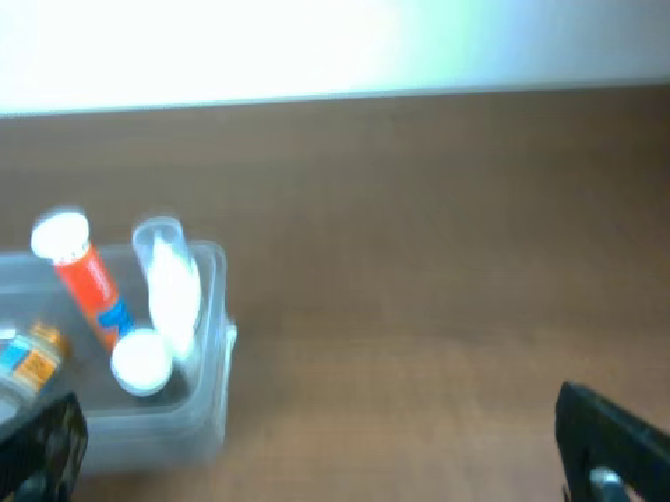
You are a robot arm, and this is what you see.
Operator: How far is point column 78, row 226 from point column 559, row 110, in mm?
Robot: 614mm.
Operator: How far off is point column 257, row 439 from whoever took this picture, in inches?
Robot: 12.8in.
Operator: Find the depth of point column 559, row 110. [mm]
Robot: 634mm.
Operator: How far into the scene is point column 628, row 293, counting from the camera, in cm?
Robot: 41.9cm.
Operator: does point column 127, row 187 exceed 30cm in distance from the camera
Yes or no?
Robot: Yes.
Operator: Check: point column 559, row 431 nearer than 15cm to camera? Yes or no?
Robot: Yes.
